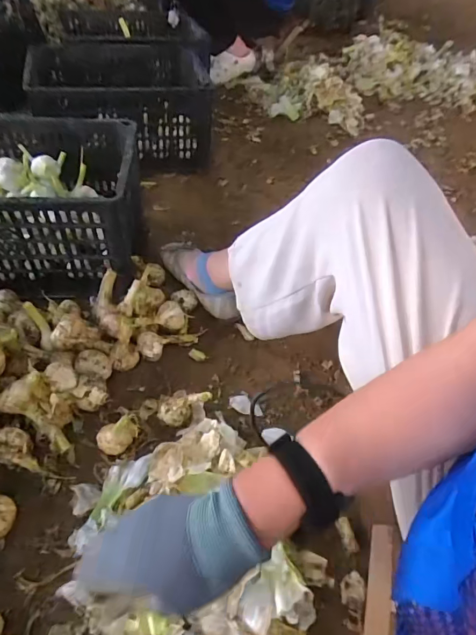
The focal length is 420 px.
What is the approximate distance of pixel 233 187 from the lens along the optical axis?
1161mm

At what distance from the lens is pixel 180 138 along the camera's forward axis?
1.122 meters

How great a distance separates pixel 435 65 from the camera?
5.768 feet

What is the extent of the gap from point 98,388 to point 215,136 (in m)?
0.957

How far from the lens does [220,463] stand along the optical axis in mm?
591

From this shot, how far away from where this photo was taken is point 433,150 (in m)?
1.415

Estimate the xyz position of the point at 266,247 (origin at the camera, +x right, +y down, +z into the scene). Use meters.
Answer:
(0.041, -0.100, 0.607)

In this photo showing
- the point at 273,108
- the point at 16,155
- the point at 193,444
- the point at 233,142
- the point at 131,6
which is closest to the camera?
the point at 193,444

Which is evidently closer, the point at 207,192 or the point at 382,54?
the point at 207,192

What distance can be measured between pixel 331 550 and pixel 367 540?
6.1cm

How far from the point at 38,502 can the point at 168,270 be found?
0.486 m

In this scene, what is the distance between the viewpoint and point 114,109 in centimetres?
105.3

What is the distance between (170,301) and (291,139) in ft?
2.698

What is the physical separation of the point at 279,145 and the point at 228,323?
74.7 cm

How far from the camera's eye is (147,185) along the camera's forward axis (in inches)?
43.95

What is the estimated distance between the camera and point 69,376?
636mm

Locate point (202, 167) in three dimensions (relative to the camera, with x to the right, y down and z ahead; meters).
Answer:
(-0.099, -0.422, 1.190)

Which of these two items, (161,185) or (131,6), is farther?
(131,6)

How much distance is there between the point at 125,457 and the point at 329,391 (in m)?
0.356

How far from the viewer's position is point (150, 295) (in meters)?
0.783

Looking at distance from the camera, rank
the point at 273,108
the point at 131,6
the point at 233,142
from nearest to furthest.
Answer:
the point at 233,142, the point at 273,108, the point at 131,6

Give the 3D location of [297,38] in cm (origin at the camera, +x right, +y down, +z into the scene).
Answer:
(24.3, -113.0, 171.4)

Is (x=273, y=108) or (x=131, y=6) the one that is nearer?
(x=273, y=108)
